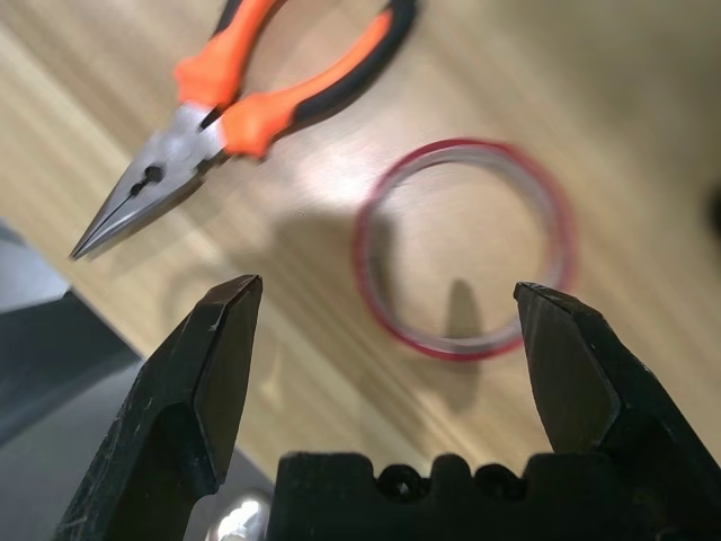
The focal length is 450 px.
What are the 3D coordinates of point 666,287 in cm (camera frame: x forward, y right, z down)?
(18.7, 13.1, 0.8)

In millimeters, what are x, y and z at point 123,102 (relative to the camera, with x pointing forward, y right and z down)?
(175, -91, -66)

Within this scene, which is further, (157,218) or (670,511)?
(157,218)

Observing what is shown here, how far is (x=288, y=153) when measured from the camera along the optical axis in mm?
179

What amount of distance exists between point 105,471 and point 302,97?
14.4 centimetres

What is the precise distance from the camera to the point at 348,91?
0.574ft

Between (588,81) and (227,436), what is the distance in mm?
186

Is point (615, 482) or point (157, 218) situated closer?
point (615, 482)

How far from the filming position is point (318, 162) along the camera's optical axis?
18.0cm

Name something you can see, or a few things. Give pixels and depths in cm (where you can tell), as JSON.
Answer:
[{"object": "pliers", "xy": [260, 113], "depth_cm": 16.9}, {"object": "tape ring", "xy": [451, 348]}]

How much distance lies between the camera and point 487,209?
0.599ft

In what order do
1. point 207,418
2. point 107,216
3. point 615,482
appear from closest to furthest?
point 615,482, point 207,418, point 107,216

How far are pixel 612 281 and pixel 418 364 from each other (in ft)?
0.29

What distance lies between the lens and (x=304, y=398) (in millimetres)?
186

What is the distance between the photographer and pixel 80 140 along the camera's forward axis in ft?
0.58

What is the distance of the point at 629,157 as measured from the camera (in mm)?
183

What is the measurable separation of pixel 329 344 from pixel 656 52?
0.18 m

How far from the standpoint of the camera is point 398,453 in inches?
7.45
